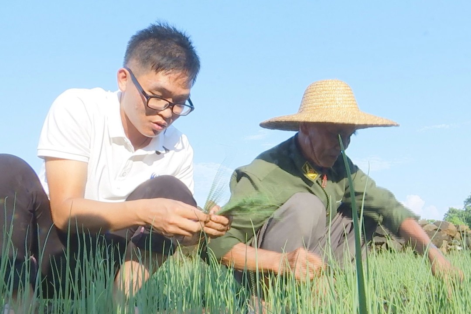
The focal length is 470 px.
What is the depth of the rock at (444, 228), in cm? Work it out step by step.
Edges: (435, 221), (456, 233)
True size ≈ 34.0 cm
Apparent size = √((456 − 435)² + (233 − 221)²) = 24 px
Distance = focal length × true size ÷ apparent size = 470 × 34.0 ÷ 24 = 665.8 cm
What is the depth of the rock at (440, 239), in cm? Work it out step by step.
Edges: (429, 237), (451, 237)
True size ≈ 27.5 cm
Apparent size = 451 − 429 = 22 px
Distance = focal length × true size ÷ apparent size = 470 × 27.5 ÷ 22 = 587.5 cm
